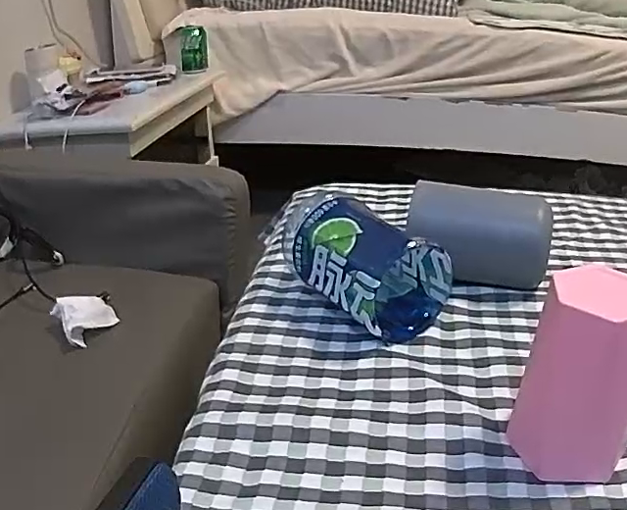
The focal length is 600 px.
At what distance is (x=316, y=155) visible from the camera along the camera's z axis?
6.466 ft

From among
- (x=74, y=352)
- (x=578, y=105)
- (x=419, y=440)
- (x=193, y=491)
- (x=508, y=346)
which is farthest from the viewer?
(x=578, y=105)

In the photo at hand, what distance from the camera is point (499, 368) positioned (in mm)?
349

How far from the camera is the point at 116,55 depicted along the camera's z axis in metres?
1.599

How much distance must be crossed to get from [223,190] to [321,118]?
0.757 meters

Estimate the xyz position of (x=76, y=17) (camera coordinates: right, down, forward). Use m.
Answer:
(-0.642, -0.627, 1.430)

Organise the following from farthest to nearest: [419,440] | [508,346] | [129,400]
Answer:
[129,400], [508,346], [419,440]

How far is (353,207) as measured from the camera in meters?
0.401

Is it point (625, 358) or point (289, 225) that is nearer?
point (625, 358)

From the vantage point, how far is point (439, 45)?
4.725 feet

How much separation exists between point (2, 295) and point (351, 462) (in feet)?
2.501

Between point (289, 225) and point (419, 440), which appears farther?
point (289, 225)

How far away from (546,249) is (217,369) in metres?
0.237

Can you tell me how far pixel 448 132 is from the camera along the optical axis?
1.494m

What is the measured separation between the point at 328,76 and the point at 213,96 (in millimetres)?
301

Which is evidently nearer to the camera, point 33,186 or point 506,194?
point 506,194

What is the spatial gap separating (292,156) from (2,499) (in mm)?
1577

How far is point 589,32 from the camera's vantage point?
1354 mm

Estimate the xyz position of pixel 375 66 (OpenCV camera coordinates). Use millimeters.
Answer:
(149, -485, 1493)

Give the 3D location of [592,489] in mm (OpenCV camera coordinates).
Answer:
(135, 116, 258)

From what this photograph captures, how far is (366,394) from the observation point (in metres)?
0.336

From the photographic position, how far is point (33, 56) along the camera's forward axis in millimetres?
1168

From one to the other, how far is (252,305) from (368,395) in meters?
0.125
